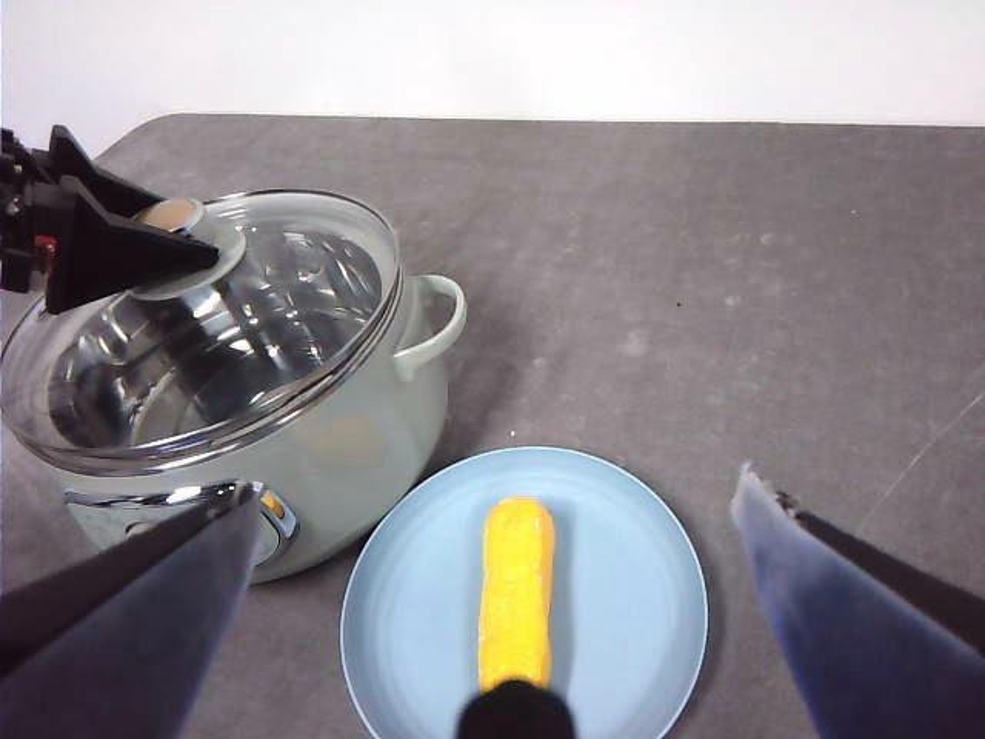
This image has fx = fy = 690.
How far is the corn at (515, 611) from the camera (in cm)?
37.6
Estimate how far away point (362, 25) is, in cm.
78.9
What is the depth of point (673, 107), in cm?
73.5
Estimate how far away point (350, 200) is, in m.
0.45
